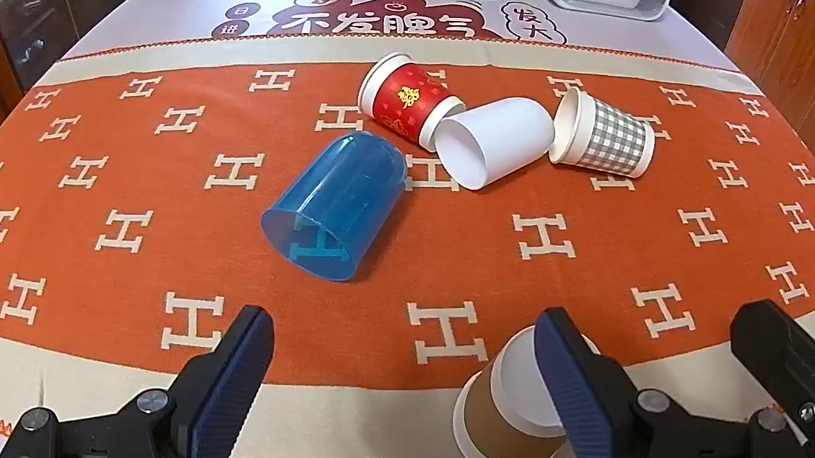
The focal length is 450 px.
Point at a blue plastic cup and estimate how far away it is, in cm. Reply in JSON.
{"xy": [338, 205], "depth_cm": 28.6}
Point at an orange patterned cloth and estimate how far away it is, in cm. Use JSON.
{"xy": [128, 168], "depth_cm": 37.4}
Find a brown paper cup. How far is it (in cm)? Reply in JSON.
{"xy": [507, 418], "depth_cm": 17.9}
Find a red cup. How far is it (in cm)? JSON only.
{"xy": [405, 101], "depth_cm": 38.0}
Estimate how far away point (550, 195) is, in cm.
38.0
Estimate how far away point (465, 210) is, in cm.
36.3
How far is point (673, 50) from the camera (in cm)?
63.1
